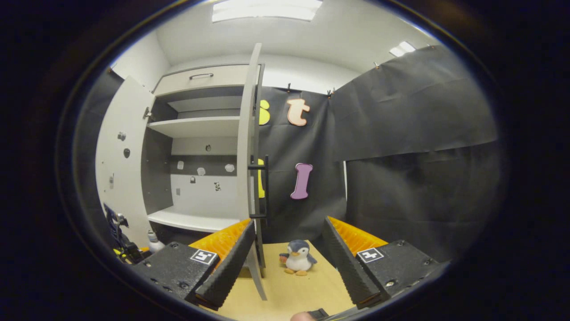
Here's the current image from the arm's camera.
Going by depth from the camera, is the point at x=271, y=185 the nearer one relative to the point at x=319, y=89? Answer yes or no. Yes
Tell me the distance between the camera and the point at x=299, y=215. The z-distance from the camera to the point at x=299, y=215 is 103.7 cm.
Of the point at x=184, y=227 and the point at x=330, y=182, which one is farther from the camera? Between the point at x=330, y=182 and the point at x=184, y=227, the object deeper in the scene is the point at x=330, y=182.
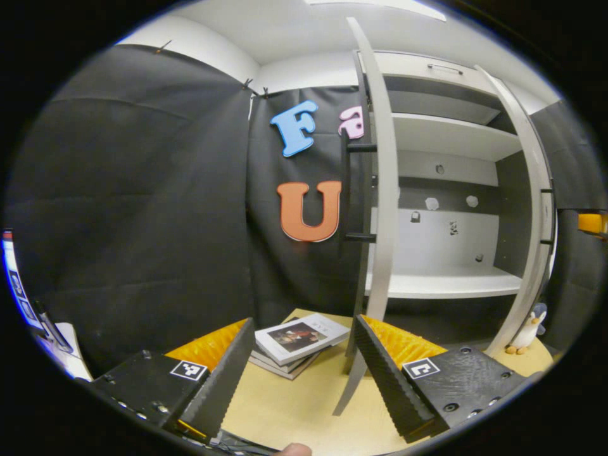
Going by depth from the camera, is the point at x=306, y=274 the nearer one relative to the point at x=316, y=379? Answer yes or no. No
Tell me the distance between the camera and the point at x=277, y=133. The z-distance from the camera to the point at x=277, y=133 is 97.5 cm.
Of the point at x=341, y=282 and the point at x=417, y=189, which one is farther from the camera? Between the point at x=417, y=189 and the point at x=341, y=282, the object deeper in the scene is the point at x=341, y=282.
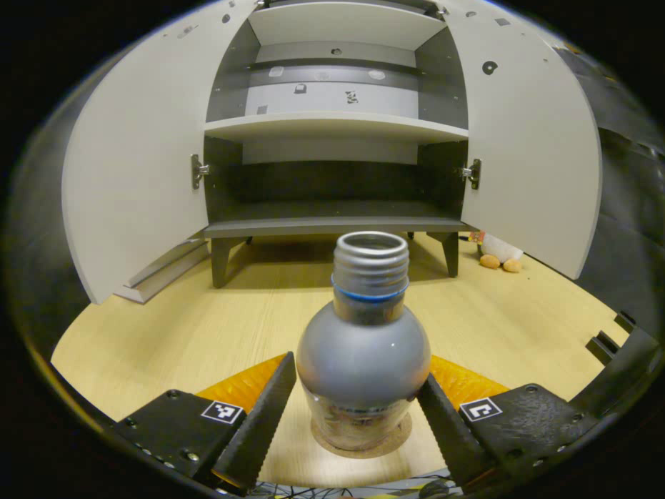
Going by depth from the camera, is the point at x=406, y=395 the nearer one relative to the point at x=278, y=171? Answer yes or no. Yes
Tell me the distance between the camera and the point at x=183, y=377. The z-distance from the camera to the point at x=183, y=377 is 19.4 cm.
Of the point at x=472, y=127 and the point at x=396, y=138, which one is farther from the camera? Between the point at x=396, y=138 and the point at x=472, y=127, the object deeper in the scene is the point at x=396, y=138.
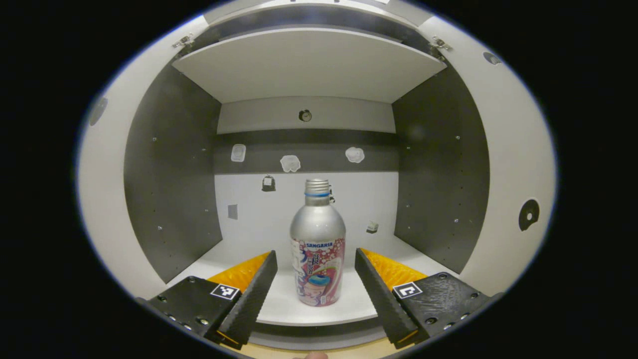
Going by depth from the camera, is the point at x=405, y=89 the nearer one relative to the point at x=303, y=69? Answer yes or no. No
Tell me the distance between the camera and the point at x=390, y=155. The z-distance from the camera to the point at x=390, y=155 is 38.5 cm.
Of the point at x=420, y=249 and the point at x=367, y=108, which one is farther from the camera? Between the point at x=367, y=108 and the point at x=420, y=249, the object deeper in the scene is the point at x=367, y=108.
